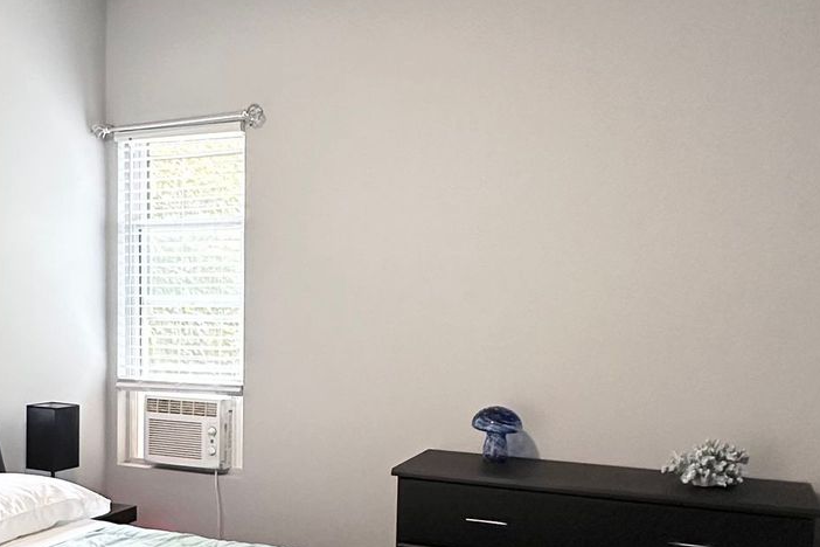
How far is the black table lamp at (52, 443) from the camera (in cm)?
350.4
